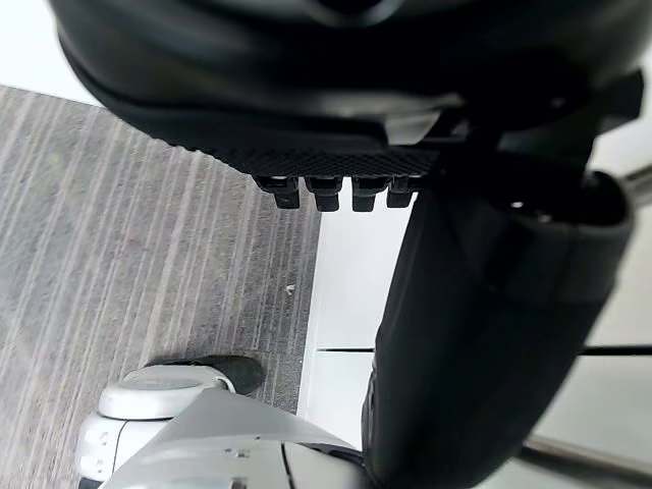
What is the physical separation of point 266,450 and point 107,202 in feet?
2.080

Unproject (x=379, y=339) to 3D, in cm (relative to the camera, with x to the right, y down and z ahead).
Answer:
(1.0, 1.9, 7.2)

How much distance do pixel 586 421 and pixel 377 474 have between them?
0.361ft

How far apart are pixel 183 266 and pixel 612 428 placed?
61.2 centimetres

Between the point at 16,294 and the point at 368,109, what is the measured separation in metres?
0.708

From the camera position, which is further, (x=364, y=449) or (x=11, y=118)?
(x=11, y=118)

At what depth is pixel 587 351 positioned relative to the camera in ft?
0.434

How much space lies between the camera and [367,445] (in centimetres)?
8.3

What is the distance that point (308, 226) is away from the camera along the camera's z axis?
2.174 feet

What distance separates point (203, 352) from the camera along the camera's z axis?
1.814 feet

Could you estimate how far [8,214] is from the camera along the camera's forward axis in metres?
0.515

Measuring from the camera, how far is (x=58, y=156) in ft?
1.825

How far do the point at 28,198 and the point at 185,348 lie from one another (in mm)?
384

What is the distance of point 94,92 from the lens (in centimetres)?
4.9

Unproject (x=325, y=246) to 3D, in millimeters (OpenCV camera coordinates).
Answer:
(-28, -28, 602)

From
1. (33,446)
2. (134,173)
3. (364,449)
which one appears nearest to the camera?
(364,449)

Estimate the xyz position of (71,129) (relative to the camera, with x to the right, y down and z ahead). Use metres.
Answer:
(-0.509, -0.247, 0.572)

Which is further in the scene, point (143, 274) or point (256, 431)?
point (143, 274)

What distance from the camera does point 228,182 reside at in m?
0.635

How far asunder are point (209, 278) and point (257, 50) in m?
0.598

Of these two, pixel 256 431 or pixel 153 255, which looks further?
pixel 153 255

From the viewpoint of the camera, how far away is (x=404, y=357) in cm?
6.2

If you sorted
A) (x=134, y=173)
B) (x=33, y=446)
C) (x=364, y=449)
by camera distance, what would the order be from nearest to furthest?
1. (x=364, y=449)
2. (x=33, y=446)
3. (x=134, y=173)
